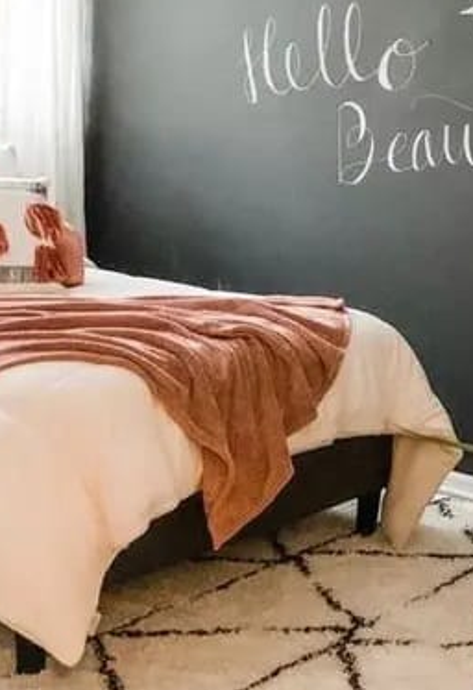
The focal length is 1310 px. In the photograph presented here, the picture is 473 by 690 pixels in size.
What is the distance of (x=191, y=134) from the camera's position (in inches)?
199

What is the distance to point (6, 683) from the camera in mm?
2798

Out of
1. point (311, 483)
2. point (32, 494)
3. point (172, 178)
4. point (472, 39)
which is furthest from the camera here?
point (172, 178)

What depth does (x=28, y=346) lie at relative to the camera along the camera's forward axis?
296 cm

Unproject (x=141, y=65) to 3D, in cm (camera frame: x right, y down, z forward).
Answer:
(-37, -110, 518)

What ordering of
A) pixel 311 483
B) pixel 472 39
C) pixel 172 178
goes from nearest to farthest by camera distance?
pixel 311 483
pixel 472 39
pixel 172 178

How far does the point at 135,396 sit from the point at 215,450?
266 mm

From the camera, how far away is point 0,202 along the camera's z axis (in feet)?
13.3

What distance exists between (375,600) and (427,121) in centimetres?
178

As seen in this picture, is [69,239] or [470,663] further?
[69,239]

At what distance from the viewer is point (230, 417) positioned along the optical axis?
10.4ft

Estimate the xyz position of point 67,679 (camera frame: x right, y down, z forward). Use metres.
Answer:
(-0.36, 0.72, 2.82)

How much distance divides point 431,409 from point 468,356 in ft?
2.33

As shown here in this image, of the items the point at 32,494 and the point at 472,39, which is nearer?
the point at 32,494

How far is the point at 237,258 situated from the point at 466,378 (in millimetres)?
1063

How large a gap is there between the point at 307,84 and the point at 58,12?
1.11 metres

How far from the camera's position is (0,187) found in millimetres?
4098

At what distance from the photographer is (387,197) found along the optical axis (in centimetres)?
453

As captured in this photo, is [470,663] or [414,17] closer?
[470,663]

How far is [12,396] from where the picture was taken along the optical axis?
2.76 metres

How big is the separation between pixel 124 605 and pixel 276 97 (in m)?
2.21

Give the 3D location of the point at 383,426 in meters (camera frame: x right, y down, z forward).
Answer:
(0.41, 0.23, 3.67)

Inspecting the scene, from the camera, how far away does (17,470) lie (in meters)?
2.68
